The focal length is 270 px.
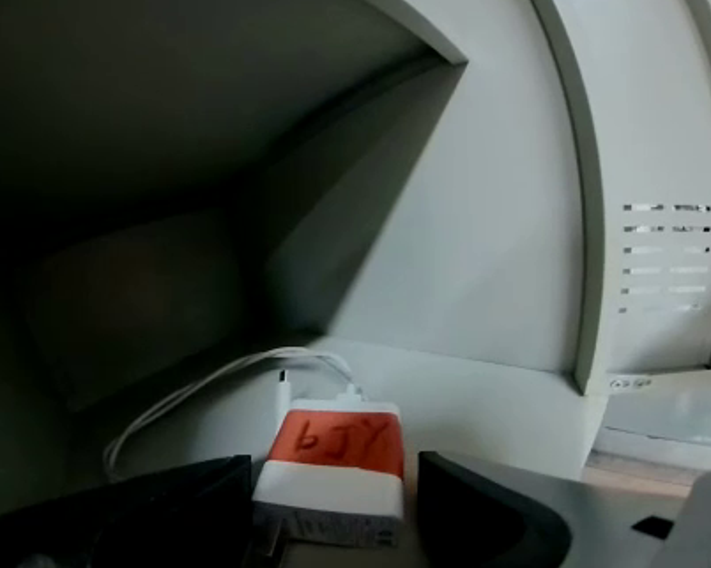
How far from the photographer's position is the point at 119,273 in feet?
0.821

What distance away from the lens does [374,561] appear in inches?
2.24

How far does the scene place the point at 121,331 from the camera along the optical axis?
24.7 cm

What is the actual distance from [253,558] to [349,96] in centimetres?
27.1

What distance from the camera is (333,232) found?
0.240 meters

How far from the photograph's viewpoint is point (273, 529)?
63mm

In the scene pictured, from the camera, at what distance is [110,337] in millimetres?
237

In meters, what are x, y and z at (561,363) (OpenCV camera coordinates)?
(0.128, 0.044, 0.140)

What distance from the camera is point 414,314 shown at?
206mm

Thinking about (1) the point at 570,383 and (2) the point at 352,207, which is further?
(2) the point at 352,207

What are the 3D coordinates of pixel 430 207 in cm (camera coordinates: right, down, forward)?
(5.0, -5.1, 17.7)

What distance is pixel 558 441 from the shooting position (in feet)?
0.296

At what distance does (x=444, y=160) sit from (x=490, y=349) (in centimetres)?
12.7

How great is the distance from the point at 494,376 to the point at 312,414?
11.4cm

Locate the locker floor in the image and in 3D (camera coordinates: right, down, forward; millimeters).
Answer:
[483, 399], at (70, 60, 129)

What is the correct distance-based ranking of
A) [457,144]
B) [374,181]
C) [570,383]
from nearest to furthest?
1. [570,383]
2. [457,144]
3. [374,181]

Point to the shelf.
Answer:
(167, 36)

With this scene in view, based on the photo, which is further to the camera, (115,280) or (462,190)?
(115,280)

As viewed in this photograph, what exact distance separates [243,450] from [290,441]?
0.057 m
